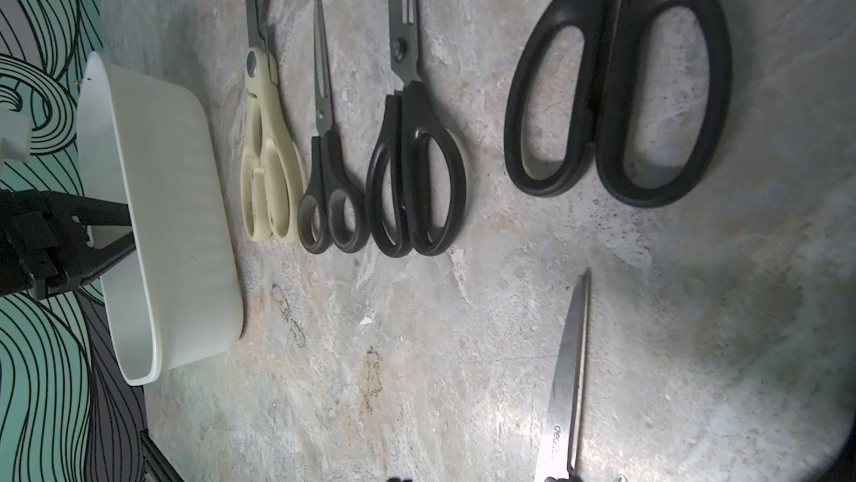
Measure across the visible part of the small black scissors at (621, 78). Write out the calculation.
Physical size ≈ 6.7 cm
Edges: (517, 67), (730, 90)
Apparent size = √((730 − 517)² + (90 − 67)²) = 214 px
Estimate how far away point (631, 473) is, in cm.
13.5
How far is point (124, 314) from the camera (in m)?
0.364
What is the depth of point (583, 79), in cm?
11.9
